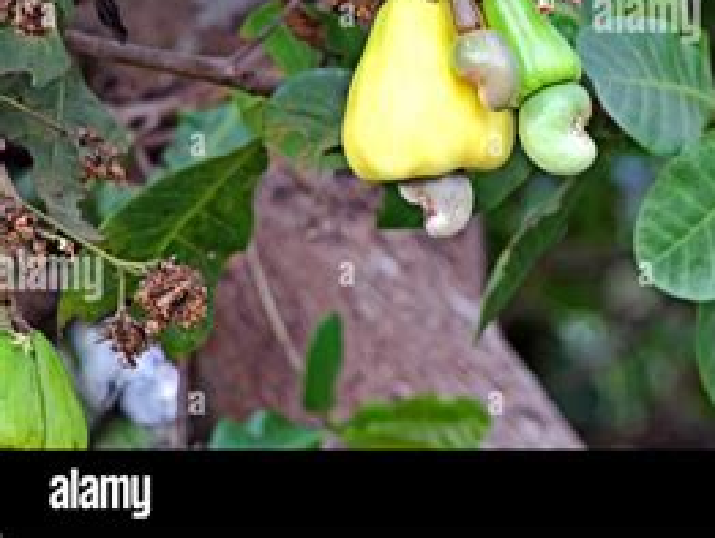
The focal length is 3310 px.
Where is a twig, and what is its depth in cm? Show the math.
Position in the image: (170, 64)
Opposite edges: (64, 36), (276, 83)
Size in the image = sqrt((276 - 64)^2 + (83 - 36)^2) = 217 px
True size ≈ 9.3 cm
Distance = focal length * true size / size in the image = 3310 * 9.3 / 217 = 141.9 cm
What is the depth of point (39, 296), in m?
1.420
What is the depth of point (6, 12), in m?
1.211
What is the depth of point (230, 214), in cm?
140.3
